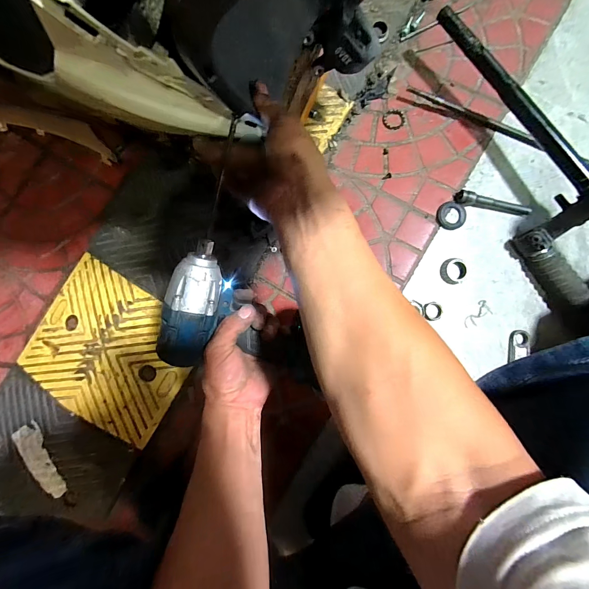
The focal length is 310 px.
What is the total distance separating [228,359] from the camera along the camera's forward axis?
0.337m

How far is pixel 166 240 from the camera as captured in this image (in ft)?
1.794

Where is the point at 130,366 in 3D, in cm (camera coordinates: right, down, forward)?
(-29.0, 12.6, 54.5)

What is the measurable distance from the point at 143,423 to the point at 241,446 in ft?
1.058

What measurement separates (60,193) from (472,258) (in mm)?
790

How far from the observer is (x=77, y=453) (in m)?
0.542

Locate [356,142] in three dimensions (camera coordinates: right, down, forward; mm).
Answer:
(117, -290, 580)

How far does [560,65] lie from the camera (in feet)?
1.905

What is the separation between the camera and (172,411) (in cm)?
56.2

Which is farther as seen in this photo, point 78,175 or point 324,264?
point 78,175

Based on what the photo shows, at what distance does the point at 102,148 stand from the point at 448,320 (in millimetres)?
695

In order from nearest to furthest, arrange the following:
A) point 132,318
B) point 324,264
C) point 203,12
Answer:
point 324,264
point 203,12
point 132,318

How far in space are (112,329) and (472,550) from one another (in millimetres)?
566

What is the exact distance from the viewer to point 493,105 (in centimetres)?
57.0

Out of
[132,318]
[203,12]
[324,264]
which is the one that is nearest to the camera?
[324,264]

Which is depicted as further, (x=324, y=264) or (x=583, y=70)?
(x=583, y=70)

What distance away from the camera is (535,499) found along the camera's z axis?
16.7 cm

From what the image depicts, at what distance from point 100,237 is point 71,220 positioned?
0.074 meters

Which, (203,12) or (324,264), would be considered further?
(203,12)

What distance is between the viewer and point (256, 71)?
0.341m

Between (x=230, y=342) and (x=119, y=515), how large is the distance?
1.486 feet

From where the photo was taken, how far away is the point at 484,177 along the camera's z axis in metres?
0.566

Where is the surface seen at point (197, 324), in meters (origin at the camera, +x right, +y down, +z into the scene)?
(-0.105, 0.031, 0.331)
